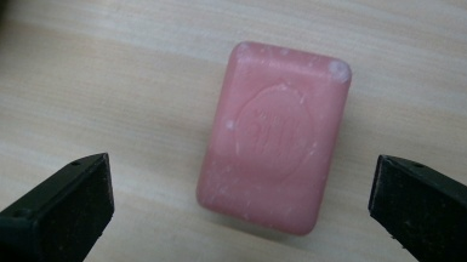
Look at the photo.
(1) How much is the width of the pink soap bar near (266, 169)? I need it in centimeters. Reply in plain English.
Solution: Width-wise, the pink soap bar near (266, 169) comes in at 5 centimeters.
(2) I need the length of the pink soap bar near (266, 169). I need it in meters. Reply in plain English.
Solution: The maximum extent of the pink soap bar near (266, 169) is roughly 0.07 meters.
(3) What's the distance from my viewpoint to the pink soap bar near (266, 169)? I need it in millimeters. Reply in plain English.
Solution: The camera is separated from the pink soap bar near (266, 169) by 107 millimeters.
